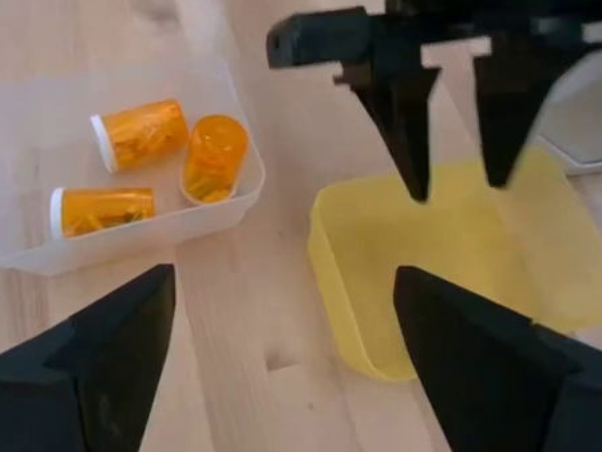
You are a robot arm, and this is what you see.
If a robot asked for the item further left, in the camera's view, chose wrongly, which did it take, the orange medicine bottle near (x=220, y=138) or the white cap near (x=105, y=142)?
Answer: the orange medicine bottle
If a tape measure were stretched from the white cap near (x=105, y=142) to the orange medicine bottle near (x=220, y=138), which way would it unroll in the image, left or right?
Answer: right
